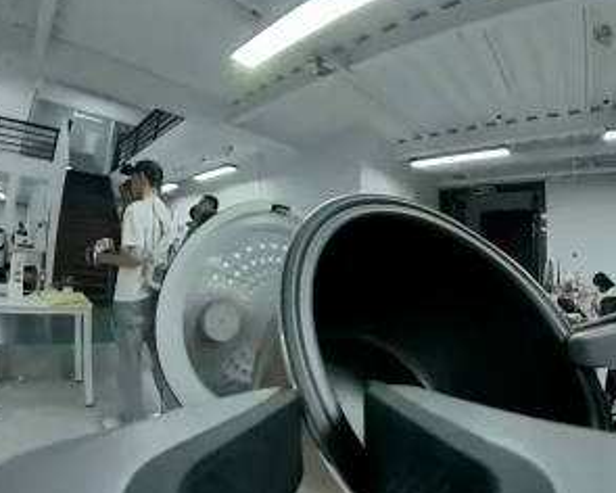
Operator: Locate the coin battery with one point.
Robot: I can't find the coin battery in this picture.
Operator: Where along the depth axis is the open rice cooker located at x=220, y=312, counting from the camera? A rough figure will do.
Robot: The camera is 1 ft from the open rice cooker located at x=220, y=312.
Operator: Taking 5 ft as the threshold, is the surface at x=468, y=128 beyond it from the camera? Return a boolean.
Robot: true
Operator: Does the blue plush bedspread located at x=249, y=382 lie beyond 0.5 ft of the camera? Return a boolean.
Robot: No blue plush bedspread in view, so I can't say.
